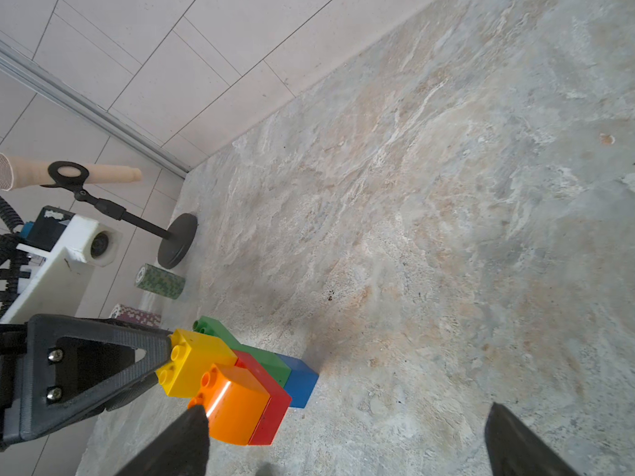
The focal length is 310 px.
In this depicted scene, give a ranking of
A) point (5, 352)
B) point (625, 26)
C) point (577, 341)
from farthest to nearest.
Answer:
1. point (625, 26)
2. point (5, 352)
3. point (577, 341)

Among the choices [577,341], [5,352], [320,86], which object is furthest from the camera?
[320,86]

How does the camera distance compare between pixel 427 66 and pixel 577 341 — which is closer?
pixel 577 341

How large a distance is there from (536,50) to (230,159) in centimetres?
57.5

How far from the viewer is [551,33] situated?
285 millimetres

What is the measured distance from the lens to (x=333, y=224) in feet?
1.26

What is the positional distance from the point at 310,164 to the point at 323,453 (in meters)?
0.35

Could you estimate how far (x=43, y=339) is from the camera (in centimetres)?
20.6

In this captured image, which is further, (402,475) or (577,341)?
(402,475)

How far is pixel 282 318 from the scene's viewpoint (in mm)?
374

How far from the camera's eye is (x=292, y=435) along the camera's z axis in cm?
29.7

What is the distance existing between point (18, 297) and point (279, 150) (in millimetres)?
399

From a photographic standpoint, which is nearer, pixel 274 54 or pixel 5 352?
pixel 5 352

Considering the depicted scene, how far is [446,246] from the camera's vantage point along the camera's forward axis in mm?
268

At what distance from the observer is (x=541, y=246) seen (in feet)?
0.71

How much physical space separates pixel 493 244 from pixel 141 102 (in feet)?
2.55

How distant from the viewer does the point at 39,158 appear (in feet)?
2.25

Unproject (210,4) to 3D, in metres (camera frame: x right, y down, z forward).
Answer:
(-0.171, -0.355, 0.524)

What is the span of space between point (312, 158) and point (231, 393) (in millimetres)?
352

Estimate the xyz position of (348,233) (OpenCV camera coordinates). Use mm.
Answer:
(37, -4, 360)

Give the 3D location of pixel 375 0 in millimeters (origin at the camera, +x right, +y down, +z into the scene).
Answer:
(90, -333, 463)

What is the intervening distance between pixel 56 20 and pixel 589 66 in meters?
0.81

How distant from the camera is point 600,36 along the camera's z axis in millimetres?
250
